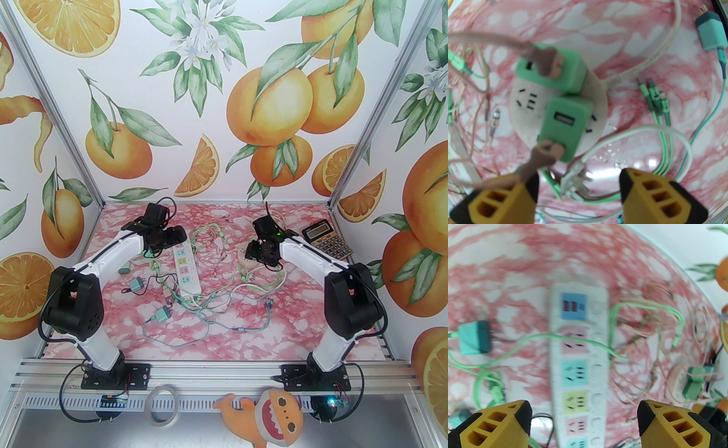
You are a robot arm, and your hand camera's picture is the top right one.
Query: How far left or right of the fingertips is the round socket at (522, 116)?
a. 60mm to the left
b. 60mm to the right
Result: a.
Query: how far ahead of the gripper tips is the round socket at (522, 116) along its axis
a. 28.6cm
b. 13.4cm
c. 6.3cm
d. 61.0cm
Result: c.
